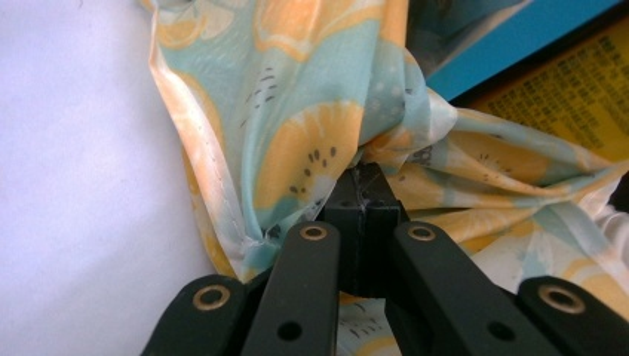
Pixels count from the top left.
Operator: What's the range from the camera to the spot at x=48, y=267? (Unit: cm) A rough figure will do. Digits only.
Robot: 7
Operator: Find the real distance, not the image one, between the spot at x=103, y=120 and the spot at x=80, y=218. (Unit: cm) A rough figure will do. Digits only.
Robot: 3
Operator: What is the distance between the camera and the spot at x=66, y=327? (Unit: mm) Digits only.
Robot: 67
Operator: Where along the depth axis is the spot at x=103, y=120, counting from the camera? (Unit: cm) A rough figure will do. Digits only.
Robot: 8
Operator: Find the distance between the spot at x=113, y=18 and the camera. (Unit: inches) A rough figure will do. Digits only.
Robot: 4
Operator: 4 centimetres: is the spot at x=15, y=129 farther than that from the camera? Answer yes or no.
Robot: yes
